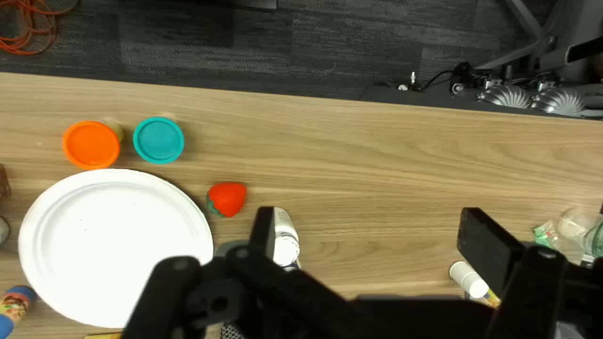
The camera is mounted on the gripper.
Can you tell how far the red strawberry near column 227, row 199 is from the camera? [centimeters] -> Approx. 41.6 centimeters.
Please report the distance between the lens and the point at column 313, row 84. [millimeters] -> Approx. 1505 millimeters.
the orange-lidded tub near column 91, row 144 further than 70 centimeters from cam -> No.
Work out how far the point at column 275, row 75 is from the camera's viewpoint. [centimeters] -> Approx. 146.1 centimeters.
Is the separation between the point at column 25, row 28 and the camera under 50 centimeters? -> No.
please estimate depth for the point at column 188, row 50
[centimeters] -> Approx. 136.9 centimeters.
